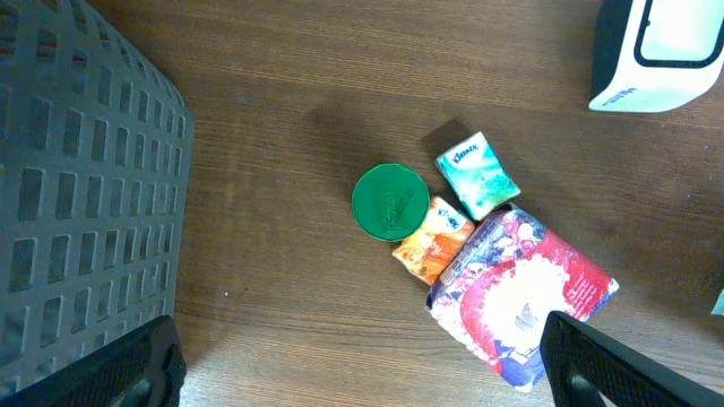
### Can I get the width of the green lid at 390,196? (Unit: inches) Leave out the unit.
2.5

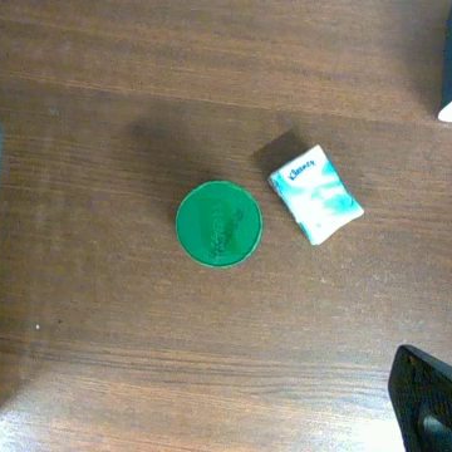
### Can I get the width of the green-lidded jar at 220,220? (Unit: inches) Leave out the unit.
2.5

